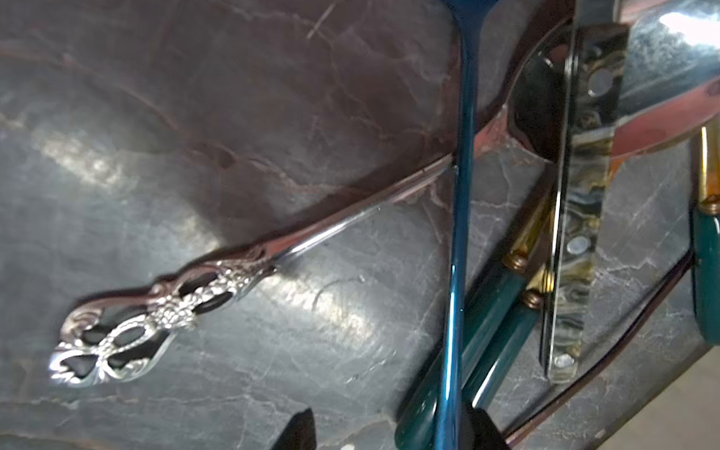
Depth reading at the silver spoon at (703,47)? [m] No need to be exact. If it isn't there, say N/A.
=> 0.09 meters
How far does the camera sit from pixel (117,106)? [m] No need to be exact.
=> 0.09 meters
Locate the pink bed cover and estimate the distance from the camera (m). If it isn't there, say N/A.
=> N/A
